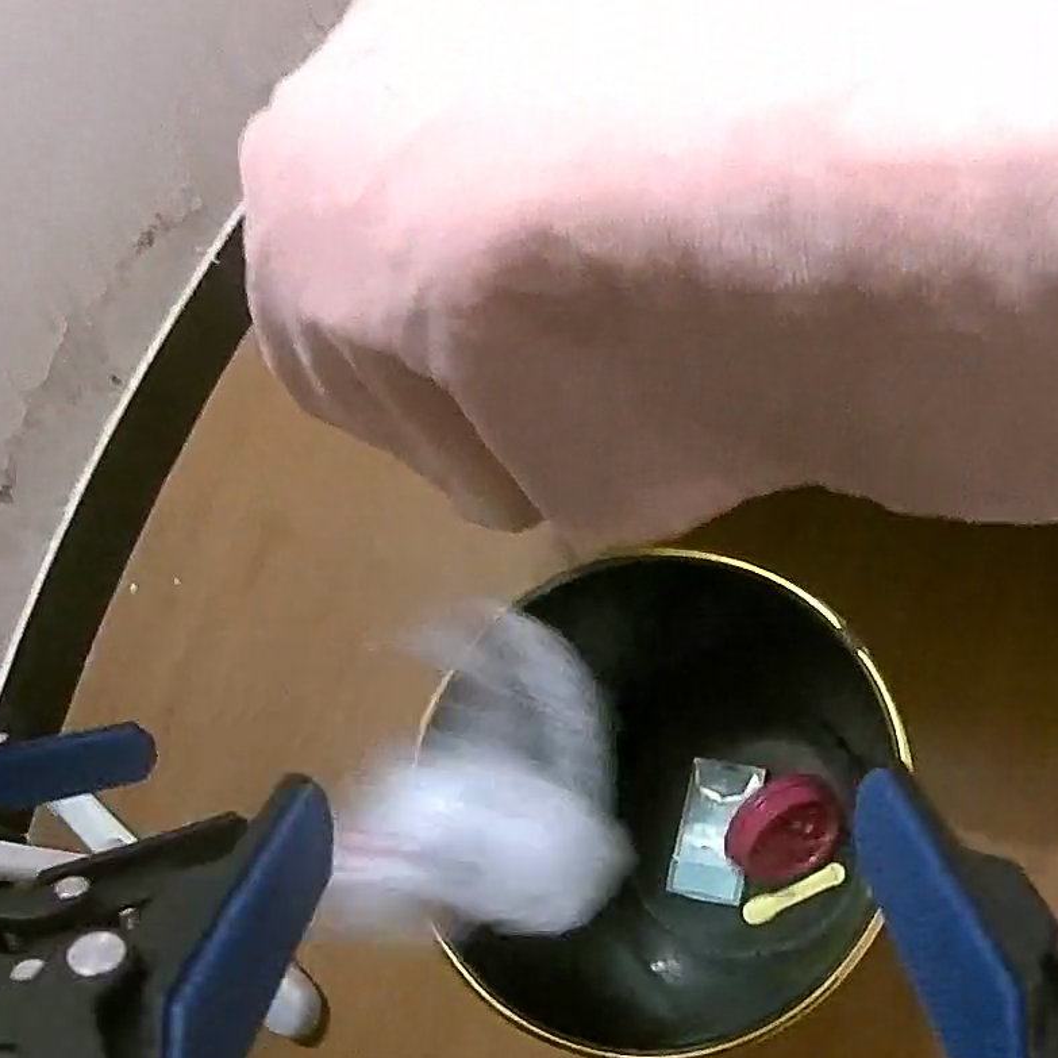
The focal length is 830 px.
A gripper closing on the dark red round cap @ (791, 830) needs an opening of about 3.0 inches.
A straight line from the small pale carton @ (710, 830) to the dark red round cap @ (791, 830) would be 2.1 inches long.
